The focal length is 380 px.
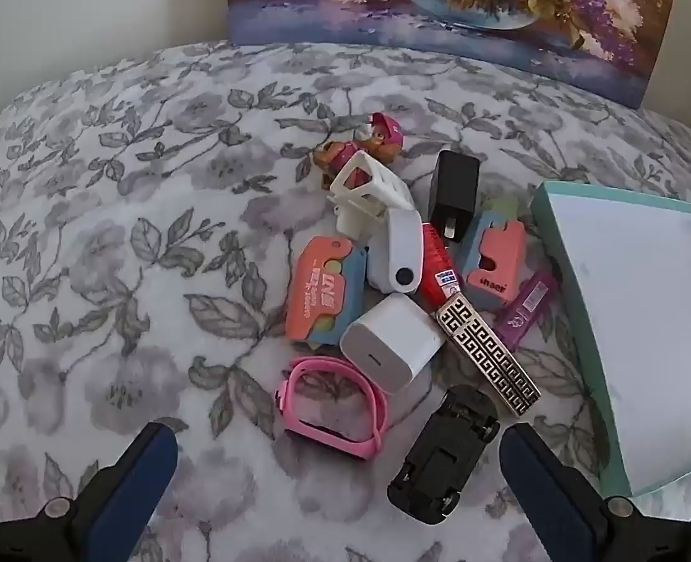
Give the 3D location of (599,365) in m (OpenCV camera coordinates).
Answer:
(0.154, 0.047, 0.188)

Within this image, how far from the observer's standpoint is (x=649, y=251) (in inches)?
10.50

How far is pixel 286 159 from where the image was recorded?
12.14 inches

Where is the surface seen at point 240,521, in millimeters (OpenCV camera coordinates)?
(-57, 129, 171)

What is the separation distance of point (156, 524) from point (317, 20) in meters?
0.543

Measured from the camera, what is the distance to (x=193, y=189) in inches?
11.52

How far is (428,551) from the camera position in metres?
0.163

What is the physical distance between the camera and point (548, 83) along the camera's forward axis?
1.341 feet

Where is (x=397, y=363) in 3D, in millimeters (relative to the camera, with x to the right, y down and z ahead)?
(26, 40, 184)

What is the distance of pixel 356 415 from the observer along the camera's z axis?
0.204m

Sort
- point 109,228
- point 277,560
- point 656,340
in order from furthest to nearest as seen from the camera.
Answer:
1. point 109,228
2. point 656,340
3. point 277,560

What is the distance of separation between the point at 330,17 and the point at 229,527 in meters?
0.534

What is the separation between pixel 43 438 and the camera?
0.605ft

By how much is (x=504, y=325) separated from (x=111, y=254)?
0.292 m

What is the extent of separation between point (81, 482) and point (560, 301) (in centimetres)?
35.0

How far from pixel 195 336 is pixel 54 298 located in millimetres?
142

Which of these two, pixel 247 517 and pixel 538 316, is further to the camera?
pixel 538 316

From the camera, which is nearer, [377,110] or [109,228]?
[109,228]

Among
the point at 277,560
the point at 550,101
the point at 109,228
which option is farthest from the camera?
the point at 550,101

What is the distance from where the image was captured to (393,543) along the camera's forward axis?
16.6 cm

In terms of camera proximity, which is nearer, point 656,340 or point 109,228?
point 656,340

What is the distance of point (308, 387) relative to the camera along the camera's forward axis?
21.2 cm
